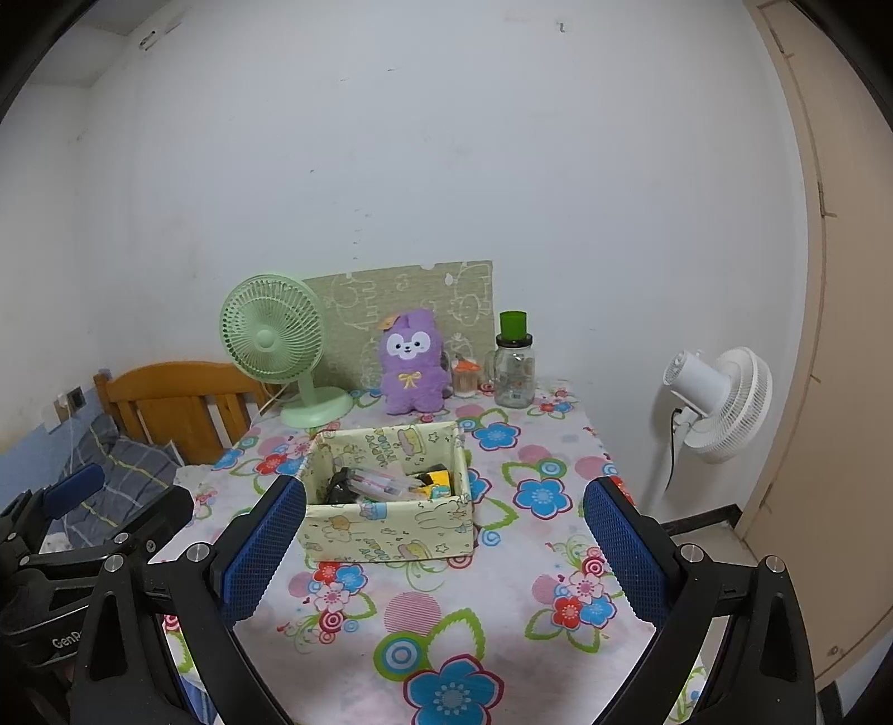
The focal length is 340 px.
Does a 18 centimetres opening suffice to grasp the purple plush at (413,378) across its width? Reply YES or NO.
YES.
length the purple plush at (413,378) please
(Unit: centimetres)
22.0 centimetres.
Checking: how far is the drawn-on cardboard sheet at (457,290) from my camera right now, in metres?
0.740 metres.
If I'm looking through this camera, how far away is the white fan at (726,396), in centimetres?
57.5 centimetres.
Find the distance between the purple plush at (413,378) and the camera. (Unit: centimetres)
68.0 centimetres.
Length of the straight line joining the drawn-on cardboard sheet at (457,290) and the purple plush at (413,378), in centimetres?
22.3 centimetres.
